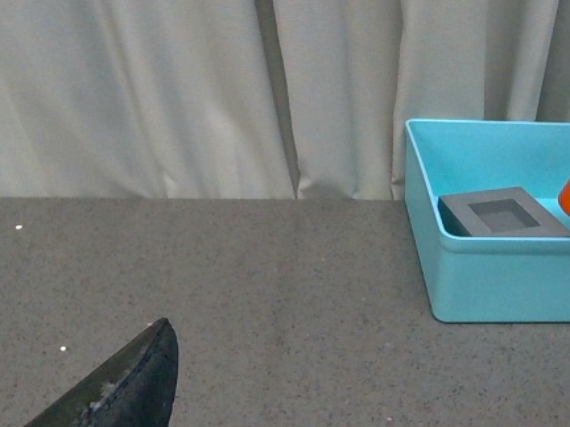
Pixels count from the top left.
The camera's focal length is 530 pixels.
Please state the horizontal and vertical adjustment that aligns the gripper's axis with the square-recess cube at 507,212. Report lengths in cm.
right by 15, down by 17
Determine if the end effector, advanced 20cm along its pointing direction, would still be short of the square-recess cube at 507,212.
Yes.
